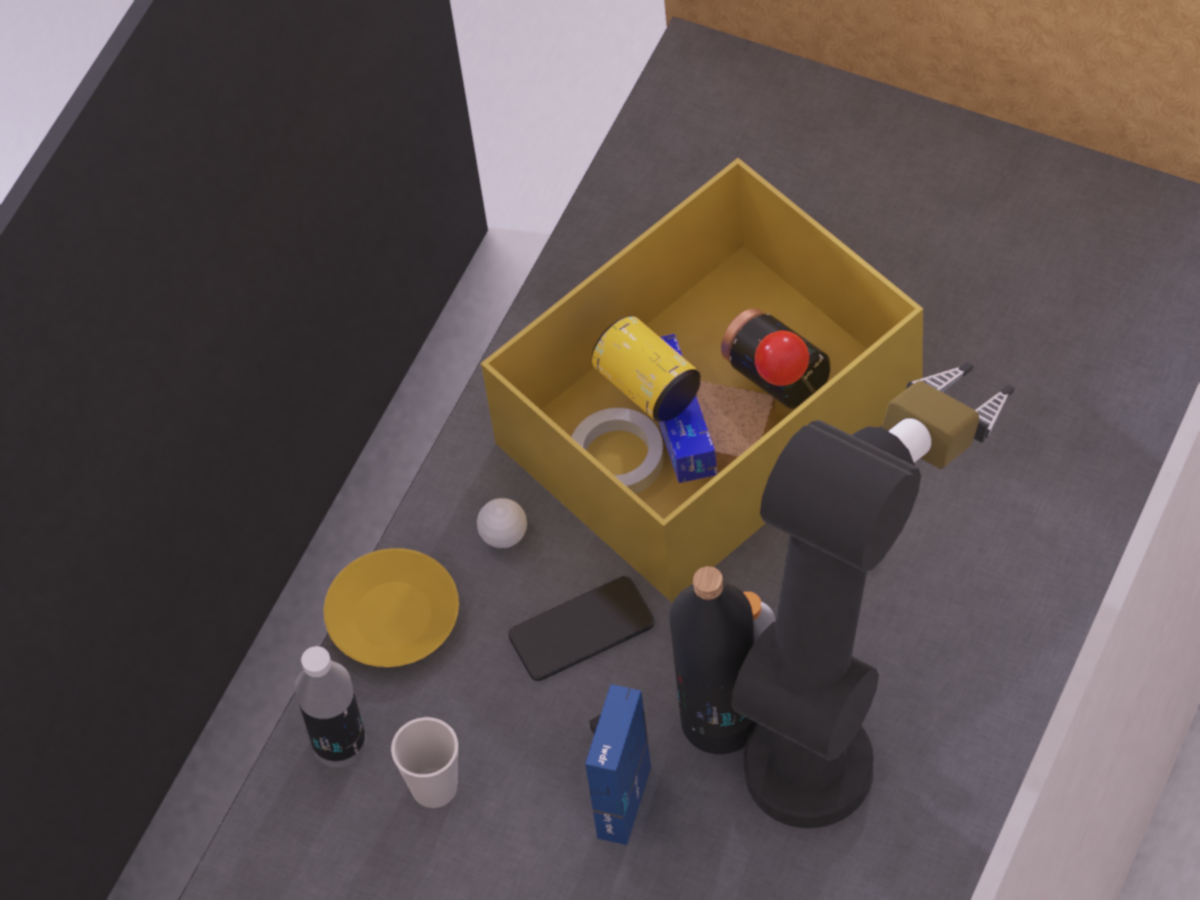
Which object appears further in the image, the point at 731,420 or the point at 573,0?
the point at 573,0

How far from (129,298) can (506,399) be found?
449mm

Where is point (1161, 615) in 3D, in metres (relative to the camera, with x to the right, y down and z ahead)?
(0.626, 0.185, 4.040)

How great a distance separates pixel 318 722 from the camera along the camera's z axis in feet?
12.840

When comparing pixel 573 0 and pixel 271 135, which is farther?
pixel 573 0

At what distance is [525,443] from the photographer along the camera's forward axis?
4126 millimetres

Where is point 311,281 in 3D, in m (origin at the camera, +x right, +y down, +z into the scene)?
(-0.369, -0.215, 4.628)

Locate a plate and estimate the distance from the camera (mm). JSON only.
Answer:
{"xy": [391, 607], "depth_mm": 4101}

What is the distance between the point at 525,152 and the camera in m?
5.265

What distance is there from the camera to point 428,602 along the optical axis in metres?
4.101

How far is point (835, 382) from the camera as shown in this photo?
4022 mm

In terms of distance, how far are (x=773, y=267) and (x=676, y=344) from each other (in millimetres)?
183

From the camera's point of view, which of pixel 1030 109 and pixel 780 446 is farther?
pixel 1030 109

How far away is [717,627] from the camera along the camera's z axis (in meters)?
3.766

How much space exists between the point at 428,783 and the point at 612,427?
528mm

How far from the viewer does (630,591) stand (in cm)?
408.5

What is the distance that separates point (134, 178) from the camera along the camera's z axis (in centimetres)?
403.4

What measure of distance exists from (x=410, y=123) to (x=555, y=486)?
80.9cm

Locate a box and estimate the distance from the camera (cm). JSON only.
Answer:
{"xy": [618, 764], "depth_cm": 378.1}
